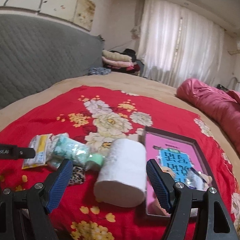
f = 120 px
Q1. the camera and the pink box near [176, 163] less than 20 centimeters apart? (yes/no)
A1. No

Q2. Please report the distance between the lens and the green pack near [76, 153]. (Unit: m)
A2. 0.243 meters

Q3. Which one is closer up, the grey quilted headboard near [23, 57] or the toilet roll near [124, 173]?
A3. The toilet roll

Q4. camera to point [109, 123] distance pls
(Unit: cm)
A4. 46.2 centimeters

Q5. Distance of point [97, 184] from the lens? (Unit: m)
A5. 0.176 meters

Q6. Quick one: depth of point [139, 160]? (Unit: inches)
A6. 8.9 inches

